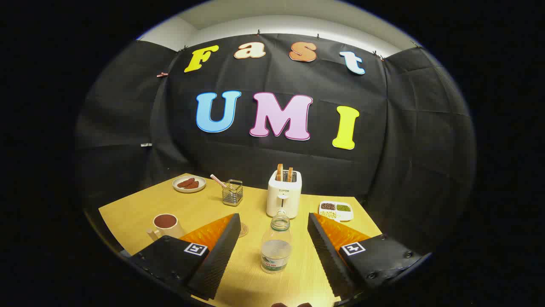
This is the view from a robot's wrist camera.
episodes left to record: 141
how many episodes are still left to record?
141 episodes

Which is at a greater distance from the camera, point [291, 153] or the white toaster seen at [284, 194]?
point [291, 153]

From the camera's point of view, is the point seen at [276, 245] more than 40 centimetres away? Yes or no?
no

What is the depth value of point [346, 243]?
around 7.5 centimetres

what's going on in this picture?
a gripper with two dark and orange fingers reaches over a wooden table set with a toaster, a mug and some small containers, in front of a black backdrop with colourful letters.

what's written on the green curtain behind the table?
the curtain is black; it says "fast umi"

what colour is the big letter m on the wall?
the letter m is pink.

